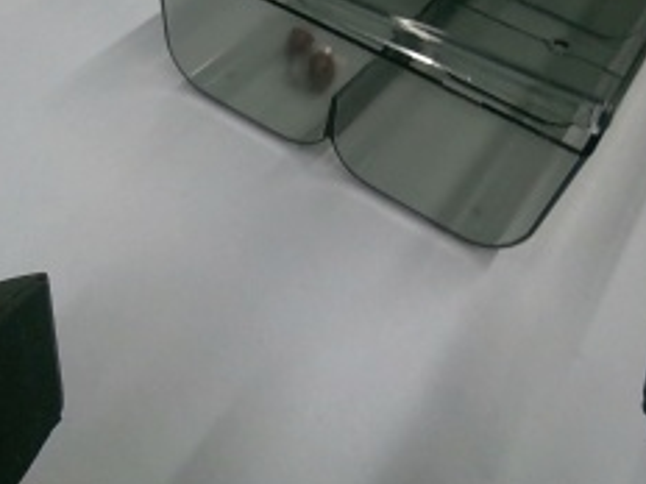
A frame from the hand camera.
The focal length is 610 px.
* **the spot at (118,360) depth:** 141 mm.
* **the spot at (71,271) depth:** 153 mm.
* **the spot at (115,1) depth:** 219 mm.
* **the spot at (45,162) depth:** 173 mm.
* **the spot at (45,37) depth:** 203 mm.
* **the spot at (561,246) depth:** 177 mm.
